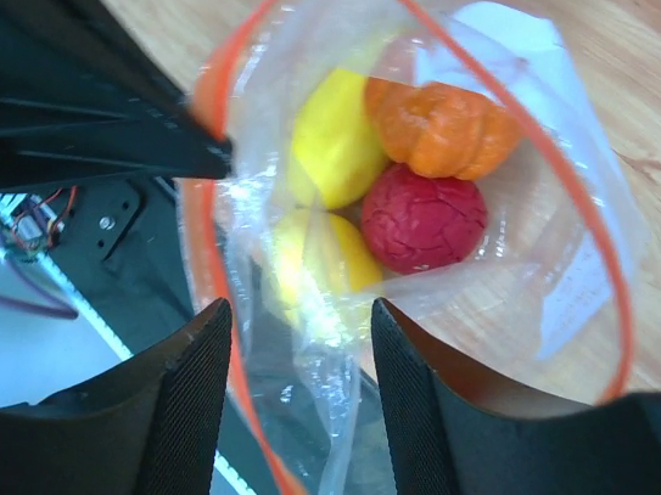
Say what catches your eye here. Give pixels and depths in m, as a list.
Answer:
- small red fruit [423, 218]: 0.244 m
- orange pepper [444, 124]: 0.228 m

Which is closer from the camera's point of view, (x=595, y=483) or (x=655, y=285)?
(x=595, y=483)

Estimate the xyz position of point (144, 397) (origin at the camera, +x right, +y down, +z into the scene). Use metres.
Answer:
(-0.030, 0.024, 0.074)

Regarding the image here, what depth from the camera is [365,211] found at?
264mm

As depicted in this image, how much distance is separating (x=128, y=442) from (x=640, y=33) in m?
0.315

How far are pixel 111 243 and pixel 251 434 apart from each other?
7.34 inches

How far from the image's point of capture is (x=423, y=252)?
0.249 m

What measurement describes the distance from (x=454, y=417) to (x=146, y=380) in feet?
0.175

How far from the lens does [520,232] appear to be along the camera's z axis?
0.285m

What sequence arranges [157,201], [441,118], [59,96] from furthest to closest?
[157,201] → [441,118] → [59,96]

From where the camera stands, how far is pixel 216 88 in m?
0.146

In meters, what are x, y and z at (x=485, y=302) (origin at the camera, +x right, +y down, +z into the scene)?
(0.094, 0.033, 0.293)

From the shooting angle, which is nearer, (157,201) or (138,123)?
(138,123)

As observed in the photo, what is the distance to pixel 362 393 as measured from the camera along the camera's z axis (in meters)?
0.316

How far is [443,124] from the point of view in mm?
228

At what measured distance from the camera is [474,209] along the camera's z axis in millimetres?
250

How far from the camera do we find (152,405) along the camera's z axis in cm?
7.2

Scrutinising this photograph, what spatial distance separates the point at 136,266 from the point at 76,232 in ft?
0.224
